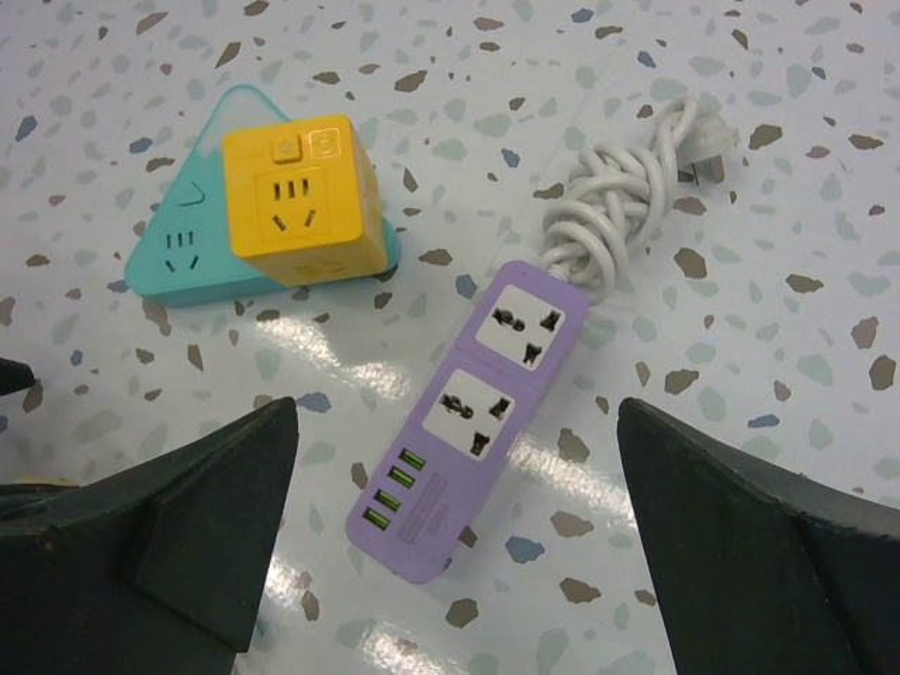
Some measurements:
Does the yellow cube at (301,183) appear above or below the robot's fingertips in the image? The yellow cube at (301,183) appears above the robot's fingertips in the image.
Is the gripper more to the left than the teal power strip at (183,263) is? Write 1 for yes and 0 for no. 0
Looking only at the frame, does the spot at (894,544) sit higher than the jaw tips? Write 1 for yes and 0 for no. 0.
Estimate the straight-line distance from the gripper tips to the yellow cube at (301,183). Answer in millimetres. The yellow cube at (301,183) is 143 mm away.
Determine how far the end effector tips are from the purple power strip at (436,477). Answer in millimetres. Looks like 112 mm.
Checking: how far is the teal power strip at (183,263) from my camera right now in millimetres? That's 300 mm.
